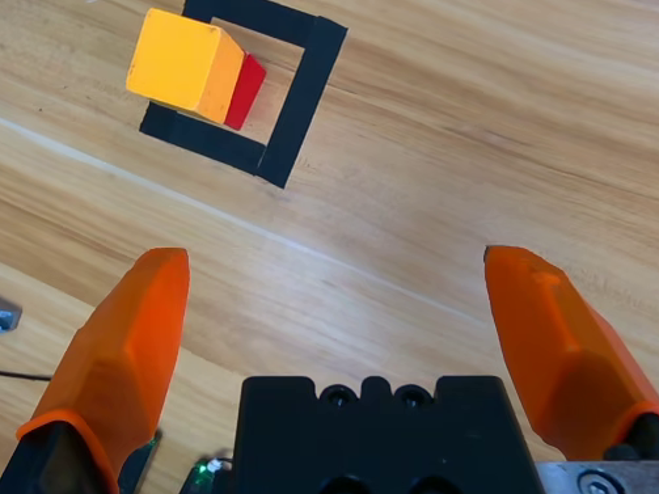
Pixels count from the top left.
is the yellow cube near 176,63 thinner than 10 centimetres across

Yes

How far does the camera sit from the yellow cube near 176,63?

23.8 centimetres

